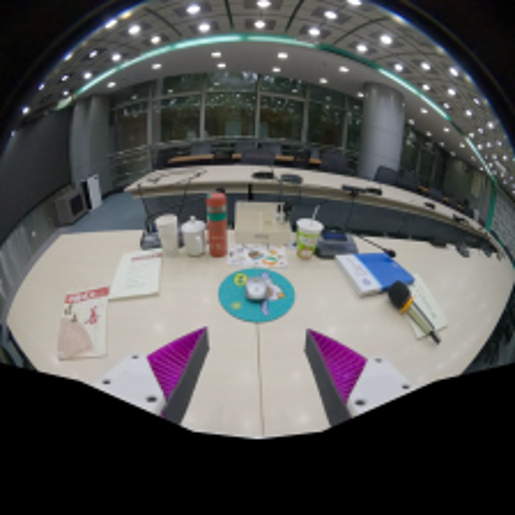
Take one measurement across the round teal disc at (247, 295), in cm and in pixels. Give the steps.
True size: about 21.3 cm
Endpoints: (219, 295), (293, 295)
Apparent size = 293 - 219 = 74 px
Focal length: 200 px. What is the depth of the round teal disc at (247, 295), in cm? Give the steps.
Distance from the camera = focal length * true size / apparent size = 200 * 21.3 / 74 = 57.6 cm
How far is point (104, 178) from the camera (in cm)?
363.2
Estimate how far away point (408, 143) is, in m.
4.486
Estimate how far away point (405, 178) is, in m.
3.057
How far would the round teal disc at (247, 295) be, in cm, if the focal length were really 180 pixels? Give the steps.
Distance from the camera = focal length * true size / apparent size = 180 * 21.3 / 74 = 51.8 cm
